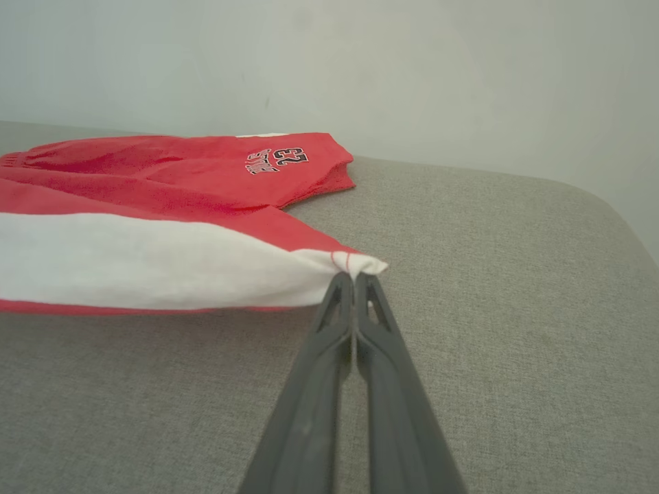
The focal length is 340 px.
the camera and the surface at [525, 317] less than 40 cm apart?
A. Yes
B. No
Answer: A
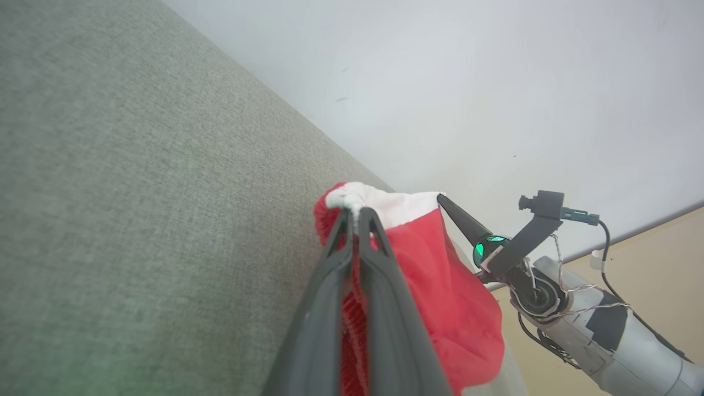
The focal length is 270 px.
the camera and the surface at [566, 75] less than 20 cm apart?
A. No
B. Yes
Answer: A
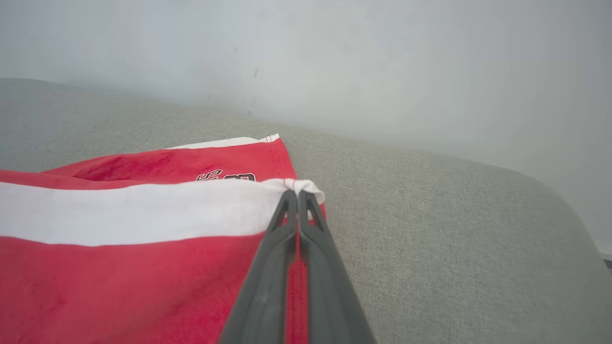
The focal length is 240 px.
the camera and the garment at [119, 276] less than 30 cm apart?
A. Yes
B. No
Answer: A
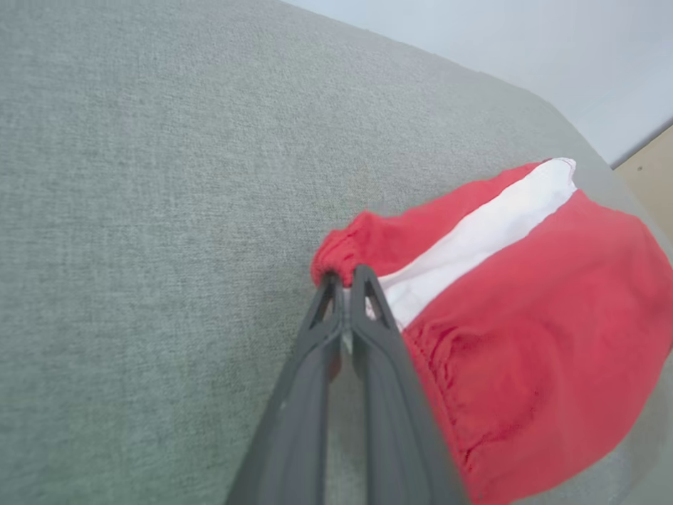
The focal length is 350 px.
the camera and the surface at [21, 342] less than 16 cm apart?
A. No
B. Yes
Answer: B
